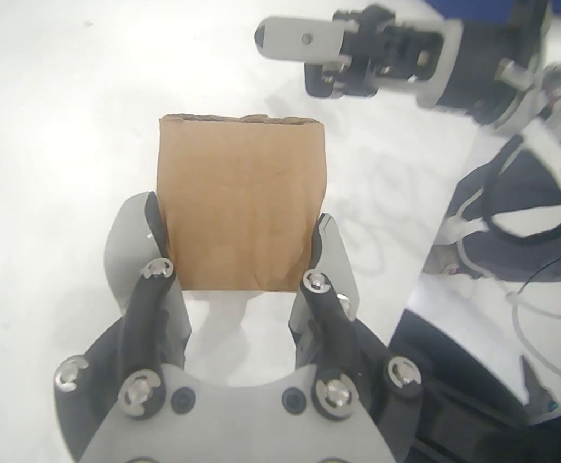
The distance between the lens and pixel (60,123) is 7.4 inches.
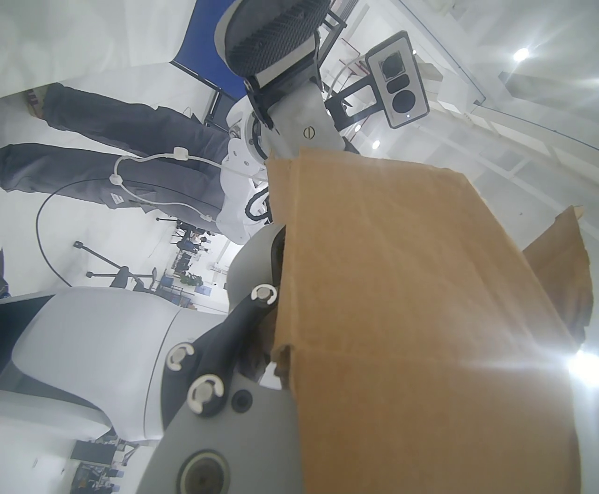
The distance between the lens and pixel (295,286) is 2.7 inches.
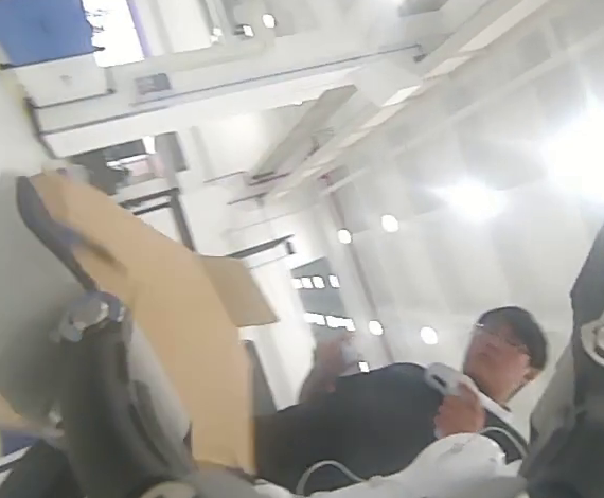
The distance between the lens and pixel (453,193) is 257.2 inches.
